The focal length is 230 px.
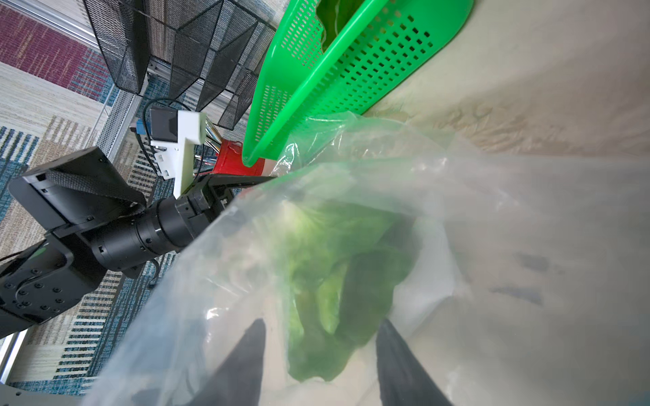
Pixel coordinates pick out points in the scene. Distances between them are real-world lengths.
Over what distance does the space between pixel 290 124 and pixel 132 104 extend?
66.4 centimetres

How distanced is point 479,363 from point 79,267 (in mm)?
356

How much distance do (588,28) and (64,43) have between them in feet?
3.42

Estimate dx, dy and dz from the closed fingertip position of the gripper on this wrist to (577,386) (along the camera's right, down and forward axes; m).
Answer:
(0.118, 0.030, 0.010)

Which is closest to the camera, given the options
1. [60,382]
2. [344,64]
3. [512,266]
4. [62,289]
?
[512,266]

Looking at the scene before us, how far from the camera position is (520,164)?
5.74 inches

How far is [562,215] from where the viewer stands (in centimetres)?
12.4

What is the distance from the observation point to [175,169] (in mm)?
244

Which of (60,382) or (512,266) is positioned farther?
(60,382)

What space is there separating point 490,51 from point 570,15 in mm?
44

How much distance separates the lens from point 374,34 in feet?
0.62

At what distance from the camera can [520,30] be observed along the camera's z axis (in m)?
0.17

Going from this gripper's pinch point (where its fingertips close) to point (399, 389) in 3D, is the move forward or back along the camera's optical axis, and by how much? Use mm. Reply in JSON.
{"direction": "back", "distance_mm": 26}

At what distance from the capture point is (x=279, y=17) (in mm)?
502

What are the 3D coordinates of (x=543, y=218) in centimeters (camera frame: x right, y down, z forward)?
(12.7, 0.9, 13.0)

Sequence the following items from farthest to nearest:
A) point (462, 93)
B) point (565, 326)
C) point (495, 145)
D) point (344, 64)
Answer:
point (344, 64) > point (462, 93) > point (495, 145) > point (565, 326)

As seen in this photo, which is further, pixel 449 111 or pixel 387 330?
pixel 449 111

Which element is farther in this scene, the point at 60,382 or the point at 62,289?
the point at 60,382

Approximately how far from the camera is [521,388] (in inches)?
4.72

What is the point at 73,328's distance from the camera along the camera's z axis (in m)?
0.60

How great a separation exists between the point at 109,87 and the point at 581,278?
1.00 m

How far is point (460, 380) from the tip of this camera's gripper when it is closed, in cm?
11.2

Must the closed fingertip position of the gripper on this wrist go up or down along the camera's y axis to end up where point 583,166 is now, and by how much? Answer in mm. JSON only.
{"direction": "up", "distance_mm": 68}

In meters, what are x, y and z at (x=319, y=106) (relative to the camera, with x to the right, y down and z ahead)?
(-0.002, -0.101, 0.261)

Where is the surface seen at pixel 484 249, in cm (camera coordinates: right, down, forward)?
(10.7, 3.0, 15.0)

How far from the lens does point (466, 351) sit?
14.4 centimetres

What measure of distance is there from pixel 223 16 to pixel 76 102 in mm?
492
